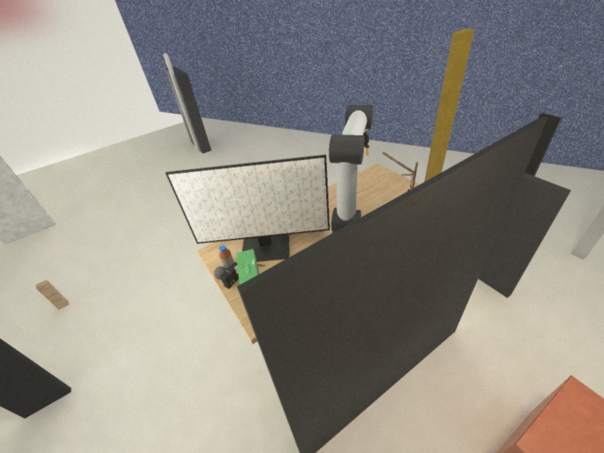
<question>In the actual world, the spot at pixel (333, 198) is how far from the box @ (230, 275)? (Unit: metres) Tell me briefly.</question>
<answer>Straight line: 0.72 meters.</answer>
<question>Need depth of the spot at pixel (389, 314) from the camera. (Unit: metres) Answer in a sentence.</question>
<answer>I'd estimate 1.19 meters.</answer>
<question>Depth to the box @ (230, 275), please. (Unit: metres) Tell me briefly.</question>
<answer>Depth: 1.27 meters.</answer>
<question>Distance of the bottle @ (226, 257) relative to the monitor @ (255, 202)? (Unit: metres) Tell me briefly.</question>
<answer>Just about 0.27 meters.</answer>
